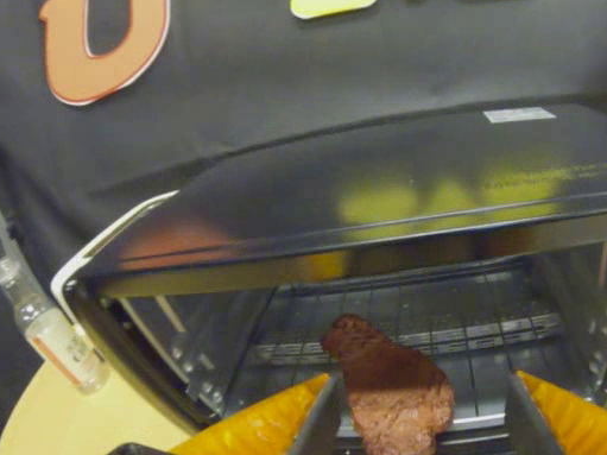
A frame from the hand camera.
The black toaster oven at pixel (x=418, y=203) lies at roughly 0.13 m from the camera.
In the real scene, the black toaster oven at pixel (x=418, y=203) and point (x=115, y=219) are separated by 0.58 m, point to point.
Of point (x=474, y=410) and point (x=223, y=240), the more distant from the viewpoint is point (x=474, y=410).
